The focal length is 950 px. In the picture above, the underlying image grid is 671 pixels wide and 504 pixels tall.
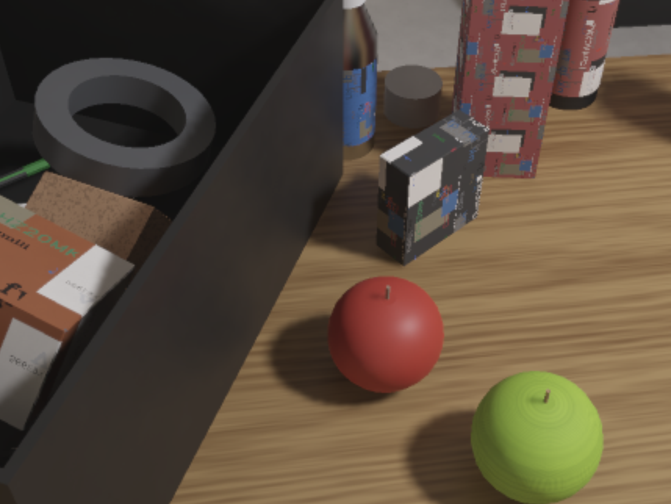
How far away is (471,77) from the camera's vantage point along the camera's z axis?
2.270ft

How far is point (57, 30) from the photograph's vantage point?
2.475ft

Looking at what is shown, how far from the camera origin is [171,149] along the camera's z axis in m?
0.617

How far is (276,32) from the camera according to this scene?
682 mm

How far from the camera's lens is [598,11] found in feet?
2.466

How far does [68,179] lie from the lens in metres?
0.602

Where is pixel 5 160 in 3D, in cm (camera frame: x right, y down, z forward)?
(-26.2, -7.3, 77.2)

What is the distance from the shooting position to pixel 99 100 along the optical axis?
665 mm

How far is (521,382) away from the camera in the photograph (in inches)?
21.18

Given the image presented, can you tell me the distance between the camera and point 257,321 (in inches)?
25.17
